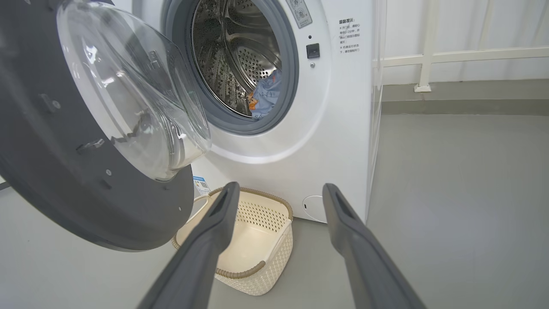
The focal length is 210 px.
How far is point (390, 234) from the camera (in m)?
0.523
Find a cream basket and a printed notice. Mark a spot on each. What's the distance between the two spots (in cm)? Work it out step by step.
Cream basket: at (266, 219), depth ≈ 59.7 cm
Printed notice: at (349, 27), depth ≈ 29.8 cm
Gap in the image plane ≈ 39.0 cm
Depth gap = 59.7 - 29.8 = 29.9 cm
Total distance = √(gap in the image plane² + depth gap²) = √(39.0² + 29.9²) = 49.1 cm
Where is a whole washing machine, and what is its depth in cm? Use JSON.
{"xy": [294, 150], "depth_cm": 47.5}
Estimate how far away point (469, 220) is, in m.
0.505
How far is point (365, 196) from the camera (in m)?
0.460
